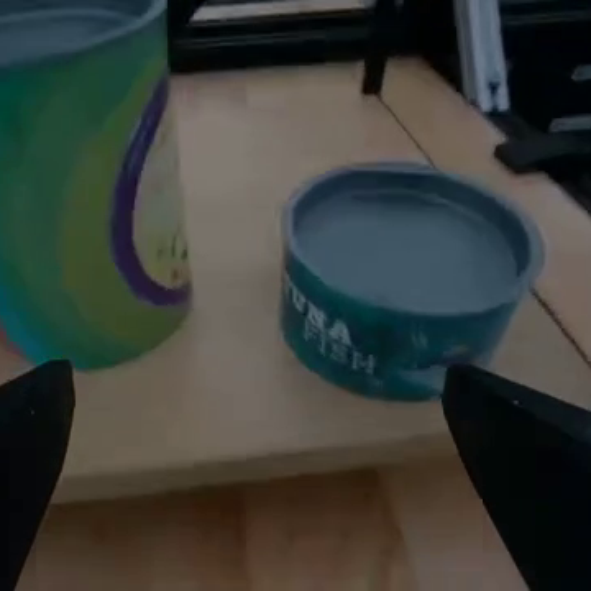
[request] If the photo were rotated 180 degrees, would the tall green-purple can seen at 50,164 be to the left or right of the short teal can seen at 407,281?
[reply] right
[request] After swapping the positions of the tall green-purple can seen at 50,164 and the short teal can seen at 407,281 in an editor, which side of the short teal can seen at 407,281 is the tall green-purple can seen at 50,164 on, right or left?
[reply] right
